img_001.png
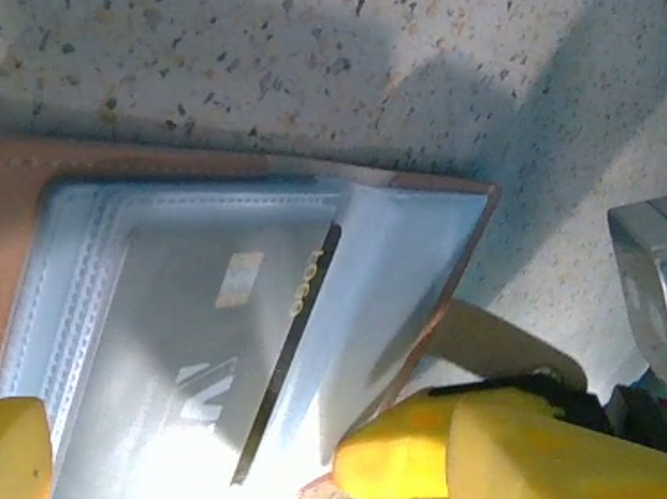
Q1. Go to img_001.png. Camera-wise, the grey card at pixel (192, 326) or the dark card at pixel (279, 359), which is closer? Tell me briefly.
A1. the grey card

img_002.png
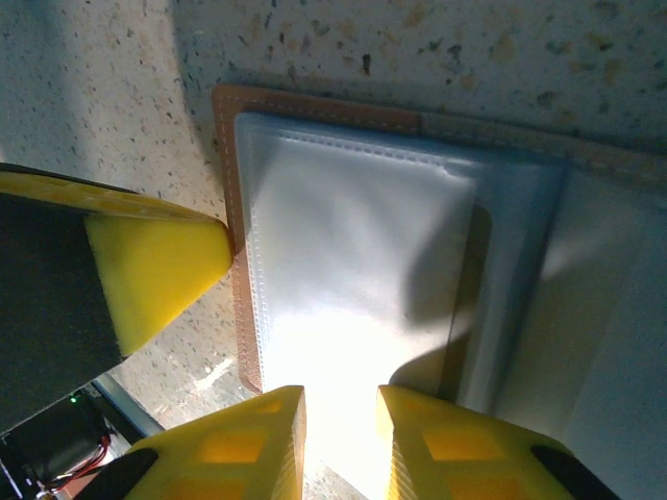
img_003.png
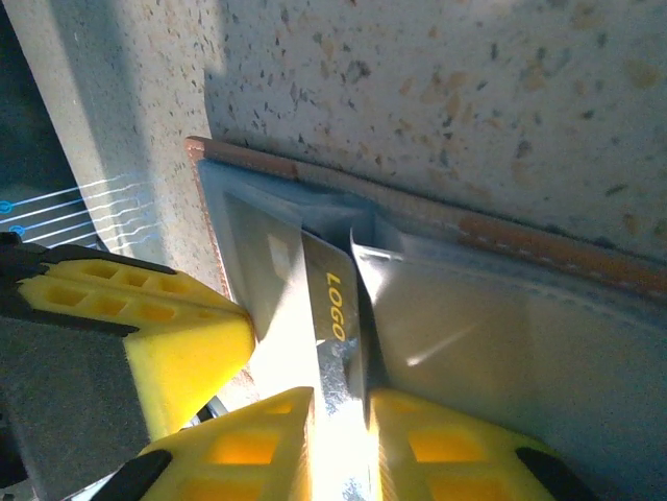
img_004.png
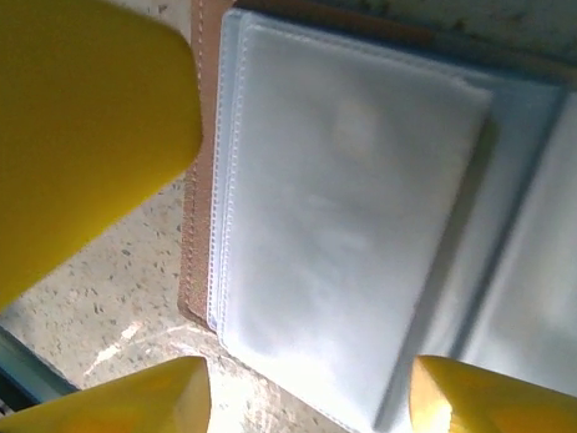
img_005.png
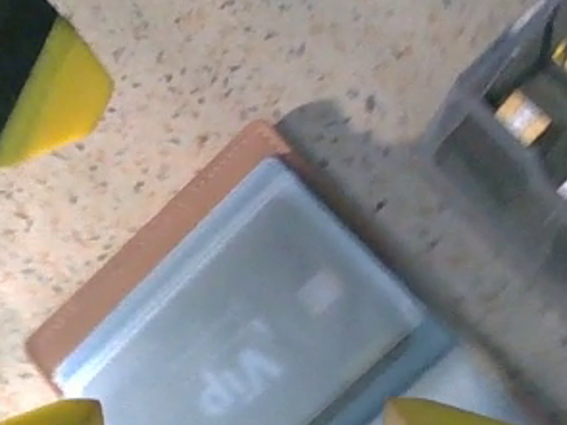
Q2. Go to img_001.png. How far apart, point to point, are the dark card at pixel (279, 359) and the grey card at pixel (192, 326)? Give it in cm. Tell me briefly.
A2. My estimate is 3.4 centimeters.

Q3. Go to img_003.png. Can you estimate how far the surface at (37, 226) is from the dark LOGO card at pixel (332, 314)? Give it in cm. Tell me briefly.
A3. I get 66.1 centimeters.

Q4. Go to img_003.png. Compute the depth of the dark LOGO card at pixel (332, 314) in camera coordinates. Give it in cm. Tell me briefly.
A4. 8.5 centimeters from the camera.

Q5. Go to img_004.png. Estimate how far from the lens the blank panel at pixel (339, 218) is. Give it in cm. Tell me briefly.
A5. 10.9 centimeters from the camera.

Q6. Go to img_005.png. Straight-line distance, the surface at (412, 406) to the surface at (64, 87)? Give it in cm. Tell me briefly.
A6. It's about 10.4 centimeters.

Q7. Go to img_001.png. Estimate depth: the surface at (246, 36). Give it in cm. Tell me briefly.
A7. Roughly 11.5 centimeters from the viewpoint.

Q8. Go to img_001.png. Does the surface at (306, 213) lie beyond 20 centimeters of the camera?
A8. No

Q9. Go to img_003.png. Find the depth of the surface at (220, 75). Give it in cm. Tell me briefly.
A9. It's 11.0 centimeters away.

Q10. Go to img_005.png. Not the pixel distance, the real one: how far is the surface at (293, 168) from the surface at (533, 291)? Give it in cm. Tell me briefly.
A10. About 7.3 centimeters apart.

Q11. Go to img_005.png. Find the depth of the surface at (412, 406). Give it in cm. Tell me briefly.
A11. 8.9 centimeters.

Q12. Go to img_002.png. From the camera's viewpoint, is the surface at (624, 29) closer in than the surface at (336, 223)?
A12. Yes

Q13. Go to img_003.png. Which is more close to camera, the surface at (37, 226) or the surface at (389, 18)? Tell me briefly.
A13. The surface at (389, 18) is closer.

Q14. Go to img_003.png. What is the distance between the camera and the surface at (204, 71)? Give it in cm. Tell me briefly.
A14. I'd say 11.6 centimeters.

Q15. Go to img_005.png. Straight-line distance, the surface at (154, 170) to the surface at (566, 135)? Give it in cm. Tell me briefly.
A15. approx 11.9 centimeters

